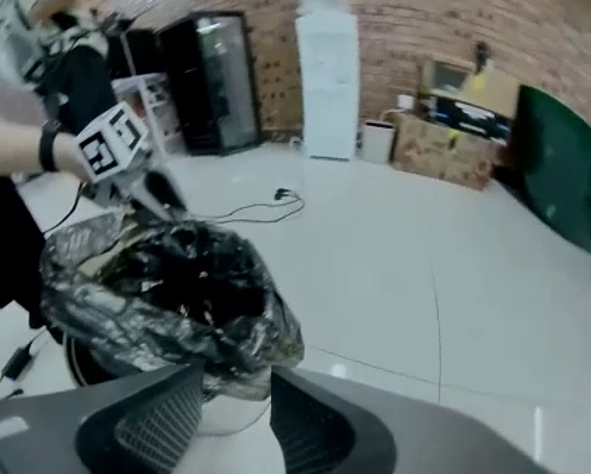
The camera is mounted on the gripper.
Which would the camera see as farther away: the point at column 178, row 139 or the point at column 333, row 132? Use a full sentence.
In this photo, of the point at column 178, row 139 and the point at column 333, row 132, the more distant one is the point at column 178, row 139.
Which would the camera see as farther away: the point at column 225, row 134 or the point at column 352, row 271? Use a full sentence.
In this photo, of the point at column 225, row 134 and the point at column 352, row 271, the more distant one is the point at column 225, row 134.
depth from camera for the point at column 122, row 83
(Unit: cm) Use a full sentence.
From the lens, the point at column 122, row 83 is about 113 cm away.
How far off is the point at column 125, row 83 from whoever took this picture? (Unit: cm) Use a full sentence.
Relative to the camera, the point at column 125, row 83 sits at a depth of 114 cm.
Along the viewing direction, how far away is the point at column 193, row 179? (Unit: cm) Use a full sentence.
Judging by eye, the point at column 193, row 179 is 120 cm from the camera.
